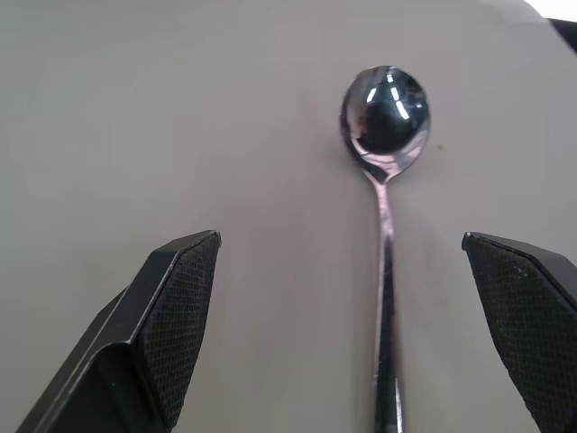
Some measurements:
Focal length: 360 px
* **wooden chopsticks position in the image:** Not in this picture
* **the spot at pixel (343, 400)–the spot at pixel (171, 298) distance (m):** 0.057
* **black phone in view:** Nope
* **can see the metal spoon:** Yep
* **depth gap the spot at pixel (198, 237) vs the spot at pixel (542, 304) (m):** 0.020
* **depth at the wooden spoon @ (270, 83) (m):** Not in the image
